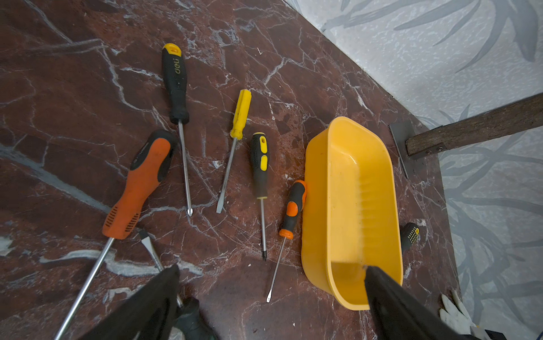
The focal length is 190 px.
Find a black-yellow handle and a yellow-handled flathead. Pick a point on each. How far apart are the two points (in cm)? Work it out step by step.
Black-yellow handle: at (259, 142), depth ≈ 25.2 cm
Yellow-handled flathead: at (244, 101), depth ≈ 26.0 cm
Gap in the image plane ≈ 5.8 cm
Depth gap = 26.0 - 25.2 = 0.8 cm
Total distance = √(gap in the image plane² + depth gap²) = √(5.8² + 0.8²) = 5.9 cm
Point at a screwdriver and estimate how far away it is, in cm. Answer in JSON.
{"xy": [150, 165], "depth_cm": 17.5}
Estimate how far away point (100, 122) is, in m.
0.187
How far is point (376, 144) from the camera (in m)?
0.341
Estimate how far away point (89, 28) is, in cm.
19.9
